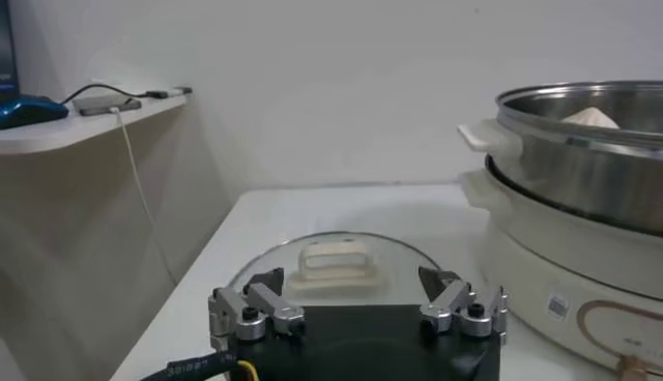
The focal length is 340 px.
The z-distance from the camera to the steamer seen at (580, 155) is 0.257 m.
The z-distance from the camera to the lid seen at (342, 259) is 0.407 m.
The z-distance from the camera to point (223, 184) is 0.756 m.
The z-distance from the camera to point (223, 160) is 0.733 m.
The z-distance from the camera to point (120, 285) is 0.876 m.
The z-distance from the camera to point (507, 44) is 0.604 m.
